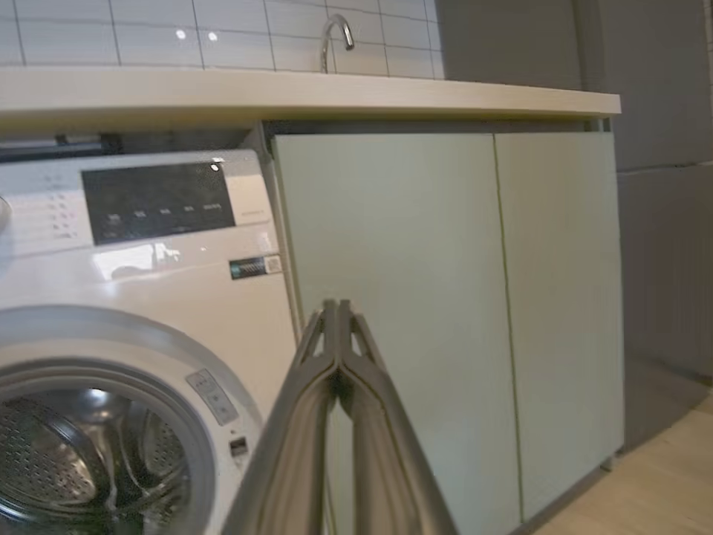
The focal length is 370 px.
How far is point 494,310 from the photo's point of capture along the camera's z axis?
24.57 inches

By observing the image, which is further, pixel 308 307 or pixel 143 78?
pixel 308 307

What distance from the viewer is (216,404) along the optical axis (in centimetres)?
42.7

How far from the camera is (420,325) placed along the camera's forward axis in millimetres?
551

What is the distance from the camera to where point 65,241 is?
33.4cm

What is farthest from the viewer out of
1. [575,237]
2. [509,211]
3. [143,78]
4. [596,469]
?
[596,469]

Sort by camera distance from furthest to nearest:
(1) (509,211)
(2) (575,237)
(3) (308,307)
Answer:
1. (2) (575,237)
2. (1) (509,211)
3. (3) (308,307)

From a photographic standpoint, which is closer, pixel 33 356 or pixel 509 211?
pixel 33 356

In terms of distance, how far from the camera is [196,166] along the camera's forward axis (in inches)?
15.37

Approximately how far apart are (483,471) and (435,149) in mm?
542

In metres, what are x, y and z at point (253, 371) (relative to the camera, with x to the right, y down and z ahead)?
(-0.124, 0.125, 0.435)

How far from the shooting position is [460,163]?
573 millimetres

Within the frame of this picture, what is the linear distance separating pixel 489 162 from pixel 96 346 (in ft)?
1.971

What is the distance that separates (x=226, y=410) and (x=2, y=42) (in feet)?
2.166

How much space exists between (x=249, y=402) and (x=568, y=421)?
64.6cm

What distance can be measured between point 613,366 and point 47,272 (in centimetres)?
100.9

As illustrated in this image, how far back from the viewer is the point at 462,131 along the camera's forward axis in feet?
1.909

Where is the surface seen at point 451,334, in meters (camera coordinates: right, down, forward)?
(0.148, 0.106, 0.582)

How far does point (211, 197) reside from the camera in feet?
1.310

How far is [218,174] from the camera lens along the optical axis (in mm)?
402

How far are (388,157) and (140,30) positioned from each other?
0.501m

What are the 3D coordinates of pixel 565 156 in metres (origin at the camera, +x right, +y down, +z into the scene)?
(0.395, -0.210, 0.697)

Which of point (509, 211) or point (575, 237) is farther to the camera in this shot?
point (575, 237)
